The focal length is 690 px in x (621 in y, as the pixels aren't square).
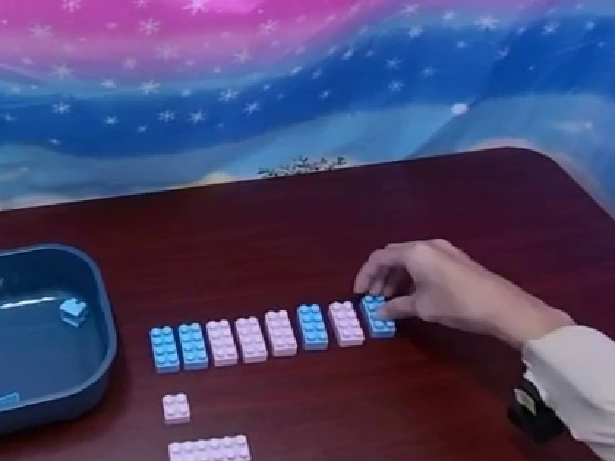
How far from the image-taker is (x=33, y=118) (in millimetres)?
577

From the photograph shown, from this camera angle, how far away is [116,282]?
0.645m

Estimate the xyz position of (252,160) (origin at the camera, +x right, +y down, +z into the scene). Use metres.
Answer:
(-0.058, -0.084, 0.753)

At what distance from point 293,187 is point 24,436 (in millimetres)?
437

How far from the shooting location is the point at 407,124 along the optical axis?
0.791m

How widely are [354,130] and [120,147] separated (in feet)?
0.887

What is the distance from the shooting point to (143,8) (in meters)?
0.482

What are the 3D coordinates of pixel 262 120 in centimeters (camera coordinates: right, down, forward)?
(-4.2, -12.0, 67.7)

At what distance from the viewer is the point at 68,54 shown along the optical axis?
51.0 centimetres

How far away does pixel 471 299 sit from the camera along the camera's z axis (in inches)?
22.26

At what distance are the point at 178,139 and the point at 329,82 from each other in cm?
16.8

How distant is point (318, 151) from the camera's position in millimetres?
785

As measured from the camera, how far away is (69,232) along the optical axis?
27.90 inches

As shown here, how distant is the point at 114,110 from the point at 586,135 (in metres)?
0.535

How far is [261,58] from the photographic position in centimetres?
57.9

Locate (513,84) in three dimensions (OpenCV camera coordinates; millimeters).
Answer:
(214, -176, 792)
